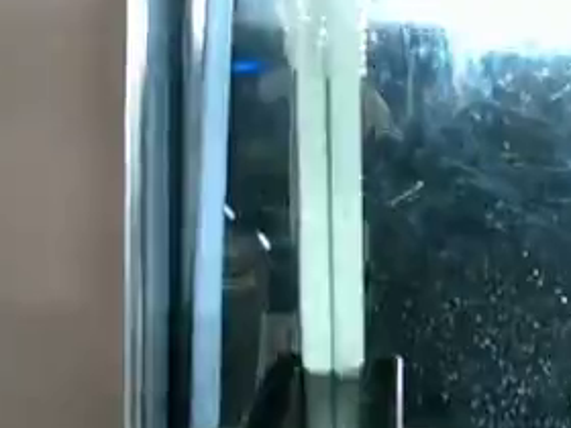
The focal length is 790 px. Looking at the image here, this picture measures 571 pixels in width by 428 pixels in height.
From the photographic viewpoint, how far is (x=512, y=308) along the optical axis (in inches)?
7.61

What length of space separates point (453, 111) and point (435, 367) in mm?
63

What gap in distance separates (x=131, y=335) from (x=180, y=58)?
0.06 meters

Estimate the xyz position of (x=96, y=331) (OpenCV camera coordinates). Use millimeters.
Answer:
(-44, 27, 198)

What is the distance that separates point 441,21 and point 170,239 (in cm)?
8.1

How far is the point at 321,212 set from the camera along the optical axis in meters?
0.17

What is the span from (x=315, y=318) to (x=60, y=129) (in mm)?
75

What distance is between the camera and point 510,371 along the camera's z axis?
196mm

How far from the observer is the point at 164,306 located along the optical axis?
0.624 feet

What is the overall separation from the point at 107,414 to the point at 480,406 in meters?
0.09

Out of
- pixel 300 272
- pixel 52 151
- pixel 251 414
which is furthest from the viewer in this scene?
pixel 52 151

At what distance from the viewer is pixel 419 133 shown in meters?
0.18

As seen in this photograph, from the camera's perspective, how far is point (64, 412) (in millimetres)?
202

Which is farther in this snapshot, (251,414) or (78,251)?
(78,251)

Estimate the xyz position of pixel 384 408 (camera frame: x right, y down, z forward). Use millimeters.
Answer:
(16, 31, 129)

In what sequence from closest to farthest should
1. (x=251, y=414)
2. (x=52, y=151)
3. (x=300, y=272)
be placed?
(x=251, y=414)
(x=300, y=272)
(x=52, y=151)

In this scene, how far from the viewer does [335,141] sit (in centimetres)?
16.2

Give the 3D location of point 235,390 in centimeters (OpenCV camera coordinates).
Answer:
(-1.1, 4.2, 19.8)

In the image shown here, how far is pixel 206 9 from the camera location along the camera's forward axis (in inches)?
7.06

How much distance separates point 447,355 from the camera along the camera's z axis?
0.640 feet

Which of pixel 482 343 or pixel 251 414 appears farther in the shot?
pixel 482 343

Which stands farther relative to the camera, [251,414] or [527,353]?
[527,353]

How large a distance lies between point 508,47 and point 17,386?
14.2 cm
